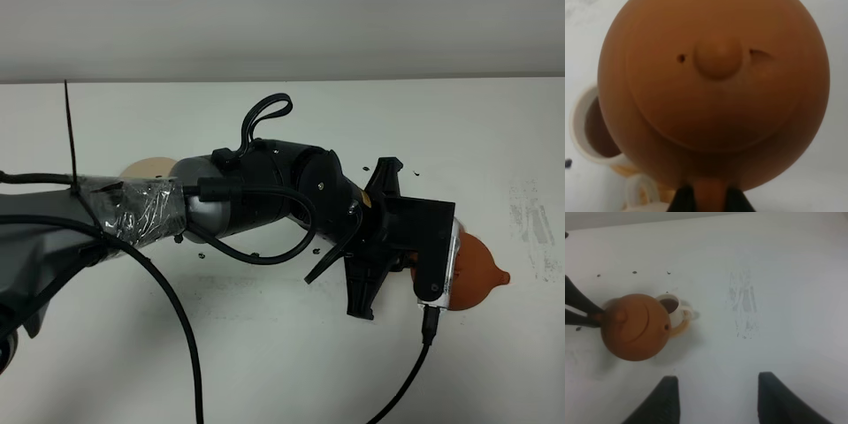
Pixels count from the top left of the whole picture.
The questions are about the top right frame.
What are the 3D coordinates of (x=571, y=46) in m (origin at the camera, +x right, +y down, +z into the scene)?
(-0.105, -0.047, 0.267)

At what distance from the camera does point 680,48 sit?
0.099m

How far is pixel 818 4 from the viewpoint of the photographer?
0.208 metres

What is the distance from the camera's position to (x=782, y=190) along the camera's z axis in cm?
19.8

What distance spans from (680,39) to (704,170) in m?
0.040

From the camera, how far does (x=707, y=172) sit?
4.11 inches

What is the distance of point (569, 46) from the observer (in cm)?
26.8

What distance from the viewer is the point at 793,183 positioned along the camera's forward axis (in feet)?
0.643

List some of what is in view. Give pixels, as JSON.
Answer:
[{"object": "teapot", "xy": [713, 87]}]

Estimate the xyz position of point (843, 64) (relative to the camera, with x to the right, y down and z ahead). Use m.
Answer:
(0.077, -0.024, 0.196)

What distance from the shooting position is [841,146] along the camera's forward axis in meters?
0.190

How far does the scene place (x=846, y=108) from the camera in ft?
0.629
